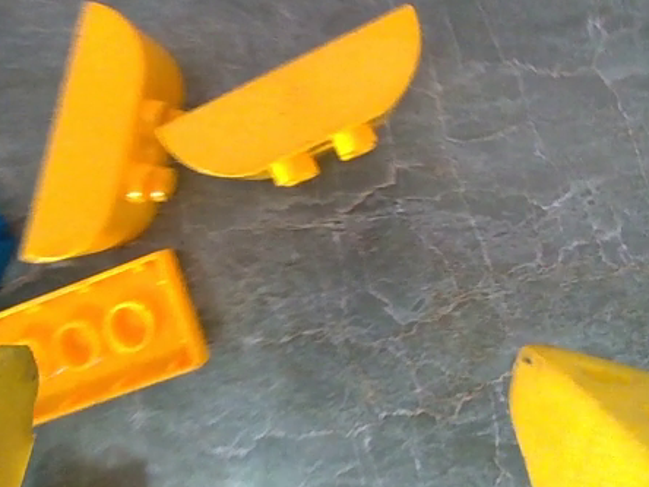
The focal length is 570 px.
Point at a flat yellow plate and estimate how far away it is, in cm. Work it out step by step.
Location: (85, 347)
Edge pixels: (60, 288), (102, 401)
Size in the image = √((102 − 60)² + (401 − 288)²) = 121 px
Physical size ≈ 3.2 cm
Depth = focal length × physical size ÷ size in the image = 570 × 3.2 ÷ 121 = 15.1 cm
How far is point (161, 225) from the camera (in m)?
0.16
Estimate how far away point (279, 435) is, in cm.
15.5
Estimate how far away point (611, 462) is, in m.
0.07
